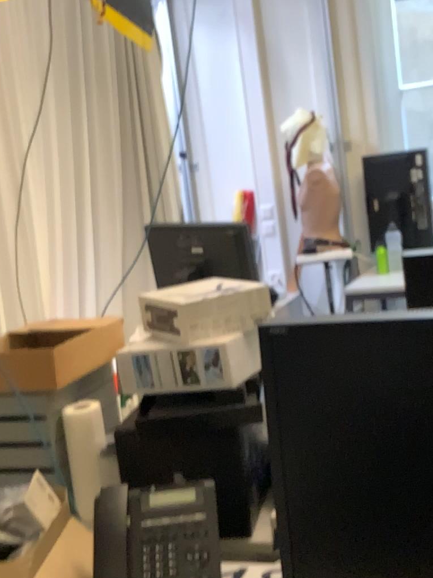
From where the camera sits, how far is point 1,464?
2.19 m

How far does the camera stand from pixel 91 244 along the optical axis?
3643mm

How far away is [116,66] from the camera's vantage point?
3804 mm

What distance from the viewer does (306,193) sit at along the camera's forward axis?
496cm

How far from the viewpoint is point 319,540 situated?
1.20 metres

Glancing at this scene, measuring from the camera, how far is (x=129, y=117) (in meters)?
3.94

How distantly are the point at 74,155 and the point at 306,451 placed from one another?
97.9 inches

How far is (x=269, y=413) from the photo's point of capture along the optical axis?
1.20 meters

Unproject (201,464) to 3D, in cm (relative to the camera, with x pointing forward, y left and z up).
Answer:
(191, 3, -37)

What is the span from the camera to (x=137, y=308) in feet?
6.56

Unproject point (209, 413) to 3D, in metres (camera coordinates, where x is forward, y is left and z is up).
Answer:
(1.91, 0.01, -0.26)

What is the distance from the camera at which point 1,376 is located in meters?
2.10

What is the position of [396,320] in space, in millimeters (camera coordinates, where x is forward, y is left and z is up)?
(1137, -224, -39)
